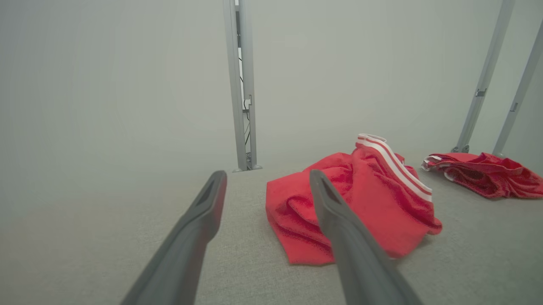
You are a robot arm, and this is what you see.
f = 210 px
Which of the point at x=155, y=201 or the point at x=358, y=47 is the shorter distance from the camera?
A) the point at x=358, y=47
B) the point at x=155, y=201
-> B) the point at x=155, y=201
Depth reading at the point at x=165, y=250?
A) 13.6cm
B) 20.2cm
C) 9.1cm
D) 6.2cm
-> D) 6.2cm
Tell me the distance between the camera and the point at x=390, y=62.
A) 23.0cm
B) 75.3cm
C) 41.6cm
D) 136.3cm
-> B) 75.3cm
Please report the distance between the lens and the point at x=389, y=59.
A) 39.4cm
B) 74.8cm
-> B) 74.8cm
What's the depth of the point at x=282, y=158 in this frame?
A) 564.4cm
B) 296.5cm
C) 155.8cm
D) 81.8cm
-> D) 81.8cm
how far away is the point at x=402, y=67 from the camera in this shot
A) 38.7cm
B) 19.5cm
C) 76.9cm
-> C) 76.9cm
